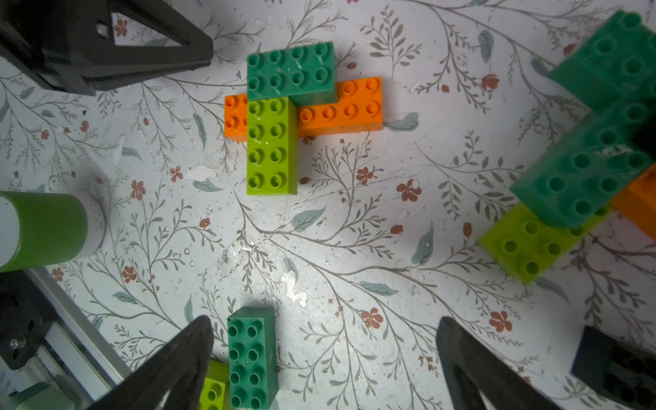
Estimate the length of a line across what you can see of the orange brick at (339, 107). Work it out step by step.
Real span ≈ 6.3 cm
Edges: (298, 111), (382, 103)
Apparent span = √((382 − 298)² + (111 − 103)²) = 84 px
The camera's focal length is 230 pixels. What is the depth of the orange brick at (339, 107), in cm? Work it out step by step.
Distance from the camera = focal length × real span / apparent span = 230 × 6.3 / 84 = 17.2 cm
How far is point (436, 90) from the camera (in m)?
0.18
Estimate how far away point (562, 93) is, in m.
0.16
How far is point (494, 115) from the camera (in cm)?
16.8
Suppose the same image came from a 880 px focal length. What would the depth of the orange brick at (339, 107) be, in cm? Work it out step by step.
Distance from the camera = focal length × real span / apparent span = 880 × 6.3 / 84 = 66.0 cm
